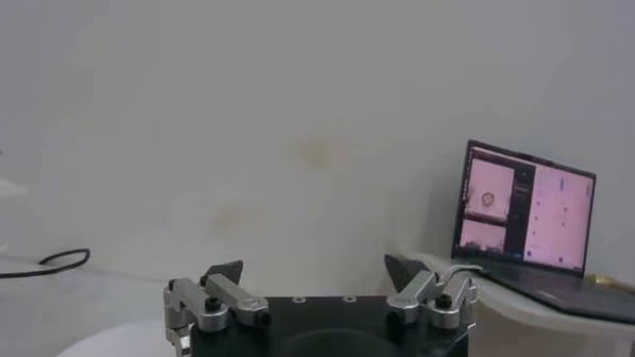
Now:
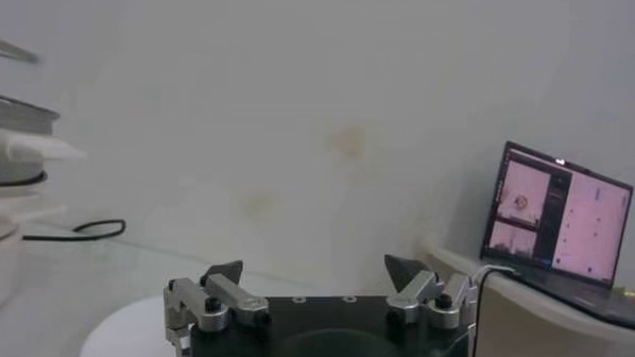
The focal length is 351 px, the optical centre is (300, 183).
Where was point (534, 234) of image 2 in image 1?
[503, 229]
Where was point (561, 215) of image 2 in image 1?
[528, 208]
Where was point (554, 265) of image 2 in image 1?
[526, 258]
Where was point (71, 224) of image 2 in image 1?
[37, 257]
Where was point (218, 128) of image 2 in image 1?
[180, 148]
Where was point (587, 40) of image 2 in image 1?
[539, 37]
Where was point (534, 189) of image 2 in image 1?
[500, 185]
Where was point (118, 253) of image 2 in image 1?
[85, 283]
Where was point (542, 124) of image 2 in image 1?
[503, 120]
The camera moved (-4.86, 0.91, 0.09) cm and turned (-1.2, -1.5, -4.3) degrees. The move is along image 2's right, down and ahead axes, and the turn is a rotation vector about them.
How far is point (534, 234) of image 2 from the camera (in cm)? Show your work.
In image 1: (503, 229)
Lens distortion: small
Without the rotation = (503, 229) rotated by (1.2, 1.5, 4.3) degrees = (511, 238)
Parallax in x = 511 − 534 = -23 px
Pixels from centre = 511 − 300 = 211 px
Depth = (focal length × move right − pixels from centre × move ahead) / parallax = (351 × (-4.86) − 211 × 0.09) / (-23) = (-1705.86 − 18.99) / (-23) = -1724.85 / (-23) = 75.0 cm
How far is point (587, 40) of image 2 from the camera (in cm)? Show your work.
In image 1: (539, 37)
Lens distortion: small
Without the rotation = (539, 37) rotated by (1.2, 1.5, 4.3) degrees = (566, 45)
Parallax in x = 566 − 587 = -21 px
Pixels from centre = 566 − 300 = 266 px
Depth = (focal length × move right − pixels from centre × move ahead) / parallax = (351 × (-4.86) − 266 × 0.09) / (-21) = (-1705.86 − 23.94) / (-21) = -1729.8 / (-21) = 82.4 cm
